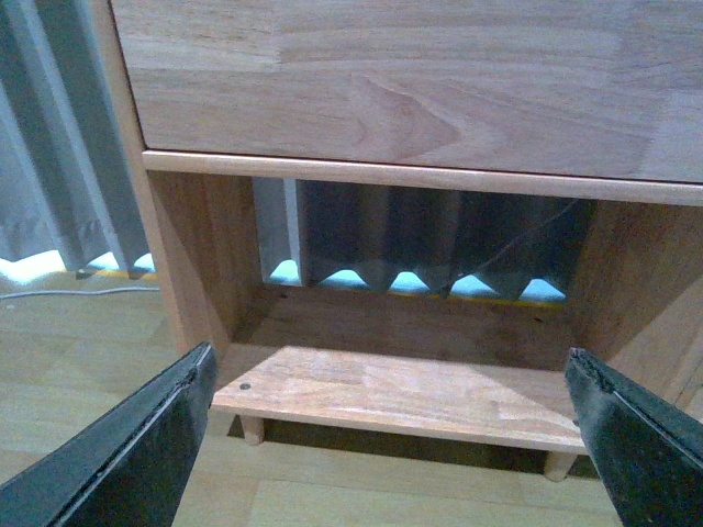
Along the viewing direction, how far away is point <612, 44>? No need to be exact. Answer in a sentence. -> Measured from the camera, point <612, 44> is 12 inches away.
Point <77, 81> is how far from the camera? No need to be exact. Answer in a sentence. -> In this image, the depth of point <77, 81> is roughly 31 inches.
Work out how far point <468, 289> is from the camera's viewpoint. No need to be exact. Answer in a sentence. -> Along the camera's viewing axis, point <468, 289> is 34 inches out.
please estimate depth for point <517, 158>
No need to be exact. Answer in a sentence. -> Along the camera's viewing axis, point <517, 158> is 14 inches out.
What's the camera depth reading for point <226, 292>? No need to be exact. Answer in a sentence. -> Looking through the camera, point <226, 292> is about 25 inches away.
